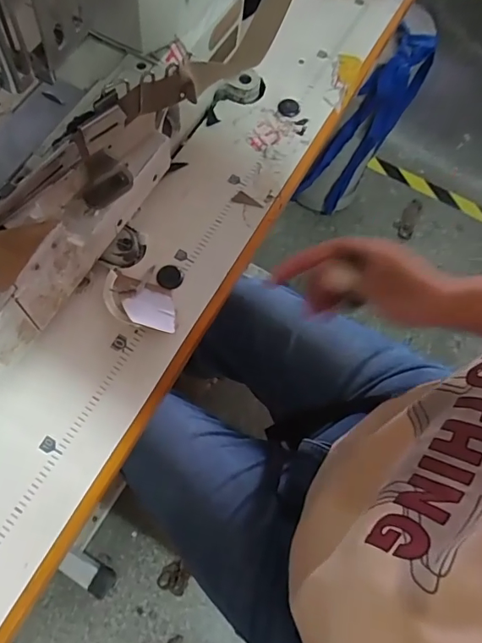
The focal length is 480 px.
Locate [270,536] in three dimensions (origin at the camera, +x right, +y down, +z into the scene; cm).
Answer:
(2.7, 22.4, 50.5)

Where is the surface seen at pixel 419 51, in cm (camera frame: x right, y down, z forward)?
(36.9, -57.1, 106.0)

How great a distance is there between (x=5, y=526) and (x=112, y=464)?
0.090m

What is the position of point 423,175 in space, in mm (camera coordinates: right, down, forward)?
(573, -470, 1618)

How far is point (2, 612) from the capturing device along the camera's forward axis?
1.056 feet

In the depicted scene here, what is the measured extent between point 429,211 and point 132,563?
128.7 centimetres

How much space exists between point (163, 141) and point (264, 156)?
0.119 meters

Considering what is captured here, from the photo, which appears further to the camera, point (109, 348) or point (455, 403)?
point (109, 348)

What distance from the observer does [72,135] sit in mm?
327

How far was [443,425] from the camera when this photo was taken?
30.1 cm

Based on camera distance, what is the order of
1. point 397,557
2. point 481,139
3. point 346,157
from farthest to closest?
point 481,139, point 346,157, point 397,557

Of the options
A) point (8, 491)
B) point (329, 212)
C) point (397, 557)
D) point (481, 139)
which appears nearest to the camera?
point (397, 557)

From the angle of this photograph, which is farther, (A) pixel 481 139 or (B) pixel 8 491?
(A) pixel 481 139

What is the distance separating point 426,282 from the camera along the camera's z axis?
410mm

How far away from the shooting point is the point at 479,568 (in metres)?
0.224

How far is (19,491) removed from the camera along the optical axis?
1.153 ft

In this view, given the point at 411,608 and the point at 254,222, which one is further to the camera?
the point at 254,222

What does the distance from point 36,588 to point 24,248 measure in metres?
0.250

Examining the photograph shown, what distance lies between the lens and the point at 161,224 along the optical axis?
0.447 meters

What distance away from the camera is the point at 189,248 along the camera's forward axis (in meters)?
0.448

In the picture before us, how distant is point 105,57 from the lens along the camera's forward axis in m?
0.401

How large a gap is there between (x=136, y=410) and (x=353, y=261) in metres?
0.218

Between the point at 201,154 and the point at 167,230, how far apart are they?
100mm
